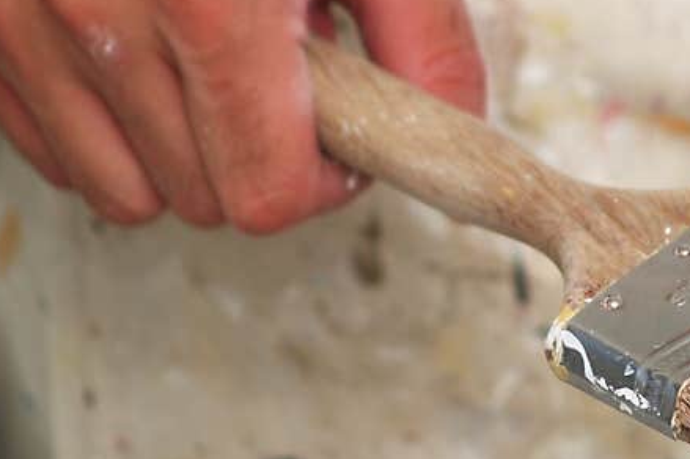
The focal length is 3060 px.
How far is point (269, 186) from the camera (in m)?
0.70
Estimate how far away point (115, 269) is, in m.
0.79
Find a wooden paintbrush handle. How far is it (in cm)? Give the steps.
Pixel: (494, 173)
Edges: (315, 95), (660, 246)
Apparent size = sqrt((660 - 315)^2 + (246 - 95)^2) = 377 px
True size ≈ 8.4 cm
Depth = focal length * true size / apparent size = 3060 * 8.4 / 377 = 68.2 cm
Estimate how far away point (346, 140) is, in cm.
69.2
